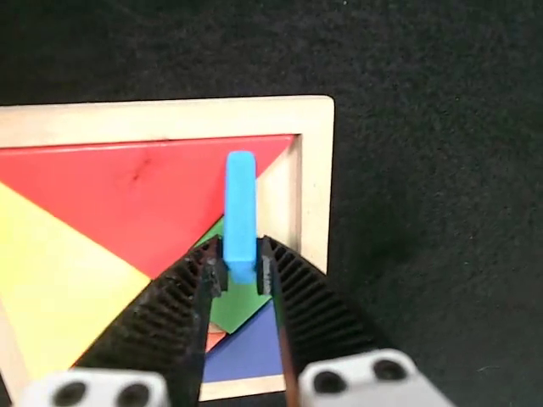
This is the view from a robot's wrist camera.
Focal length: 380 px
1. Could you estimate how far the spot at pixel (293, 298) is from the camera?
0.101 m
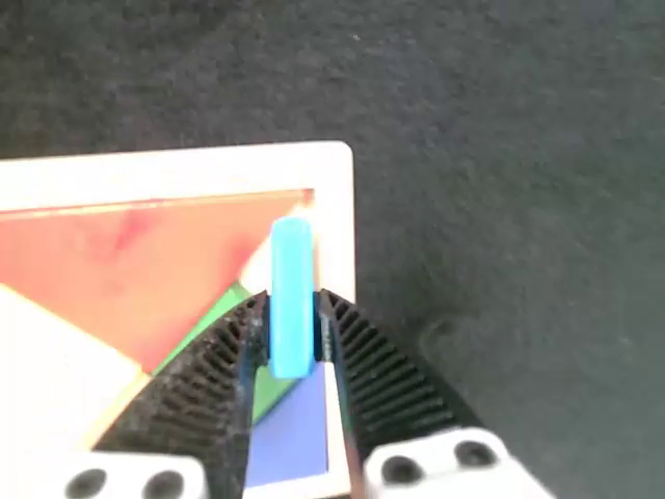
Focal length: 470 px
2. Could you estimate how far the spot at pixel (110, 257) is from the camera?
0.128 m
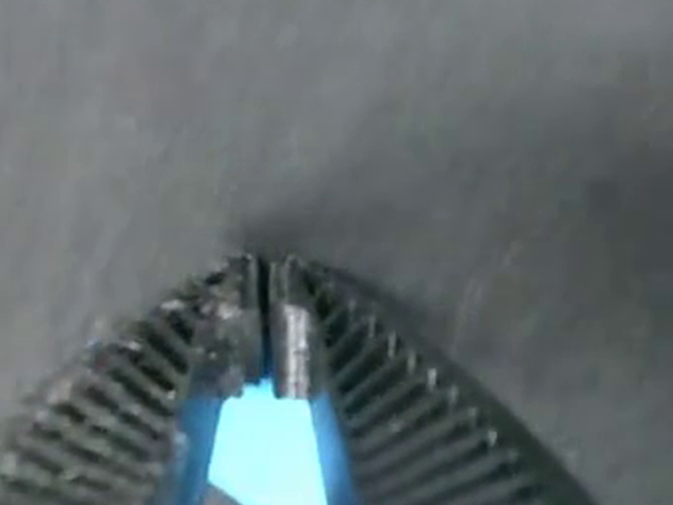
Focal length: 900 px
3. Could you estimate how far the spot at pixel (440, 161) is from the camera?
0.108 m
